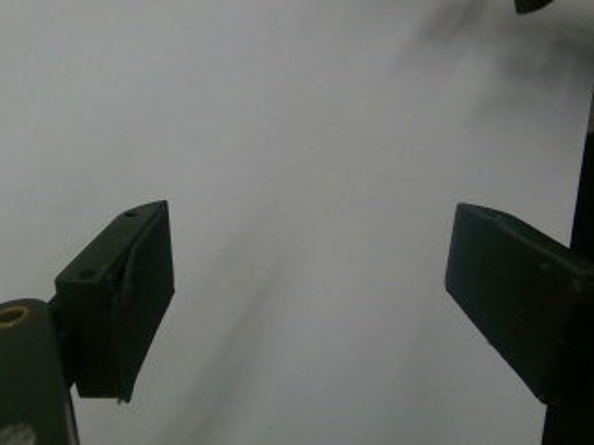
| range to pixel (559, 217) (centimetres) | 23.6 |
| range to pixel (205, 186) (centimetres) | 19.9 |
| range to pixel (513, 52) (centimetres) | 31.2 |
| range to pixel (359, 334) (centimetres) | 17.8 |
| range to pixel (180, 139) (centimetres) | 21.0 |
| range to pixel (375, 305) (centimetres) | 18.7 |
